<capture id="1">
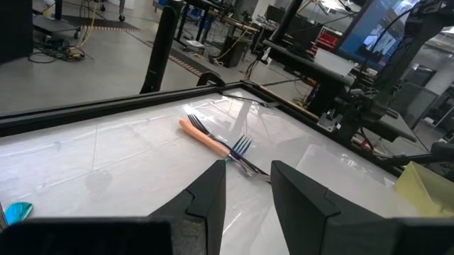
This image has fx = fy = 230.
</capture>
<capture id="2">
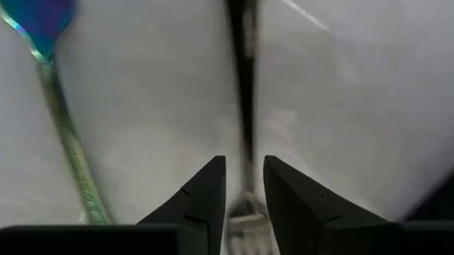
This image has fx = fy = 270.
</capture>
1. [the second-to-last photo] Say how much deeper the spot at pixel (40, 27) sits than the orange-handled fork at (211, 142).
210.3 cm
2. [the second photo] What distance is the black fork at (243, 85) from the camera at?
11.5 cm
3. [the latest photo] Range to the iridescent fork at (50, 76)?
10.1 cm
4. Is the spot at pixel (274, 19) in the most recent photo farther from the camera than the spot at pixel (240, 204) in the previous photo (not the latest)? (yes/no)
No
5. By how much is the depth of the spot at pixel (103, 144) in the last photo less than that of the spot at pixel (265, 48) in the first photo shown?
109.6 cm
